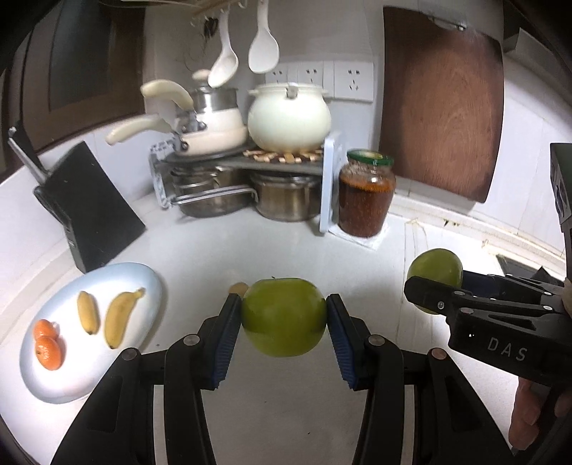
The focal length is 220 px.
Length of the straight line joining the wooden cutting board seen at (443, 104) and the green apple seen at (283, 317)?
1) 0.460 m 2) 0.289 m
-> 1) 0.460 m
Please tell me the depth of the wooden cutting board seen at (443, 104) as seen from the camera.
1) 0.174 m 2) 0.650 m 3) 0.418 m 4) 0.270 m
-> 4) 0.270 m
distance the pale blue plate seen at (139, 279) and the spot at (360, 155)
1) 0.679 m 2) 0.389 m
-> 2) 0.389 m
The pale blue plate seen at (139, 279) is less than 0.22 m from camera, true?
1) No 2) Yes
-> 1) No
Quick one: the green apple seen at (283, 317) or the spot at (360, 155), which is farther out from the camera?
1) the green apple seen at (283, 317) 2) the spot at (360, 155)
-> 2) the spot at (360, 155)
